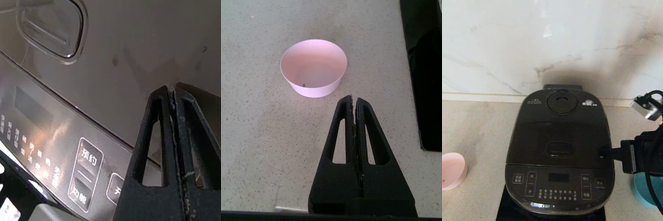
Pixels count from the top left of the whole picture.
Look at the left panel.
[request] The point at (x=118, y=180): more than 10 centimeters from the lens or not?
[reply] yes
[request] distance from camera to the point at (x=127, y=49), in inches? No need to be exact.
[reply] 6 inches
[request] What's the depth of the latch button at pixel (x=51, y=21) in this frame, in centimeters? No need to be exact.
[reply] 18 centimeters
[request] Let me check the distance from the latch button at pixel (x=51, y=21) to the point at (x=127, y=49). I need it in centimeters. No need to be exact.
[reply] 6 centimeters
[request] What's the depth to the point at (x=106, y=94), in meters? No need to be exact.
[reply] 0.15 meters
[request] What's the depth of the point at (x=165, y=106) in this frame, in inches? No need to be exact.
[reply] 5 inches
